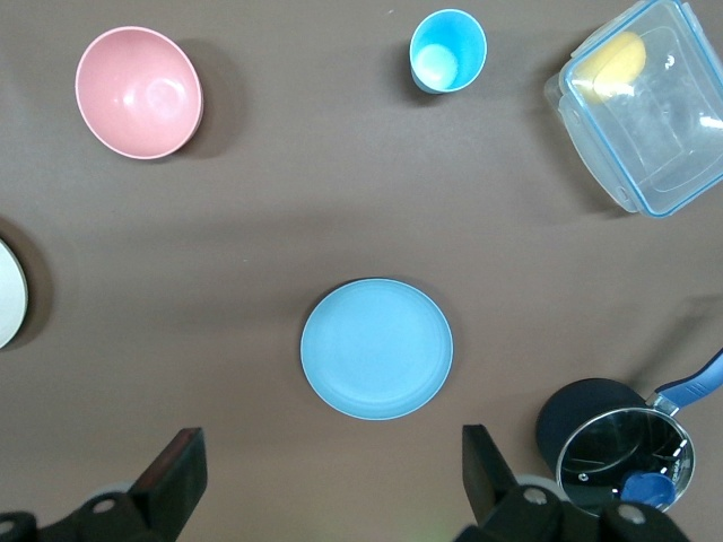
**Question:** How far is the spot at pixel column 84, row 455 from where the picture was taken? In mm, please. Answer in a sentence.
**Answer:** It's roughly 632 millimeters from the lens.

**Question:** Is the separation between the spot at pixel column 460, row 383 and the camera under 260 millimeters? Yes or no?
**Answer:** No.

**Question:** Looking at this photo, is the spot at pixel column 594, row 218 farther from the camera than the spot at pixel column 612, row 509? Yes or no?
**Answer:** Yes.

**Question:** How far into the scene is the spot at pixel column 73, row 31, counting from the camera? In mm, please. Tell me briefly.
**Answer:** 501 millimeters from the camera.

**Question:** Report the depth value at the spot at pixel column 90, row 295. In mm, please. Tell me briefly.
**Answer:** About 576 millimeters.

**Question:** Calculate the distance from the spot at pixel column 84, row 455 to the spot at pixel column 90, row 295. In mm, please. Tell me briefly.
**Answer:** About 249 millimeters apart.

